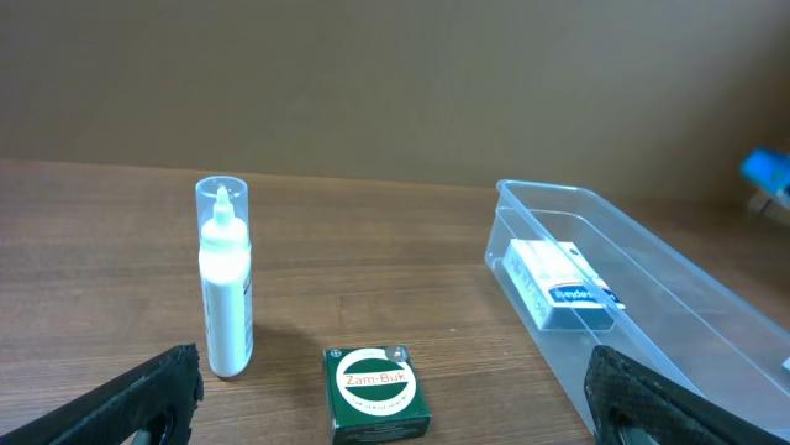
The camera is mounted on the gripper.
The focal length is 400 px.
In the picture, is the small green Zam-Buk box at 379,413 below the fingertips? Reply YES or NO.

YES

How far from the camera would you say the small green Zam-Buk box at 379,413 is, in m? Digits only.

0.256

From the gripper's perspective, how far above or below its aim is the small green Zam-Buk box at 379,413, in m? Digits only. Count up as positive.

-0.150

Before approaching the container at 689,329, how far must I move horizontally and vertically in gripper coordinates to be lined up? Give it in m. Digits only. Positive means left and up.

[-0.259, -0.166]

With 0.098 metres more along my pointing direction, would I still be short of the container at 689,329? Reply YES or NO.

YES

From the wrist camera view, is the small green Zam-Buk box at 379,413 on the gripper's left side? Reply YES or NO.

YES

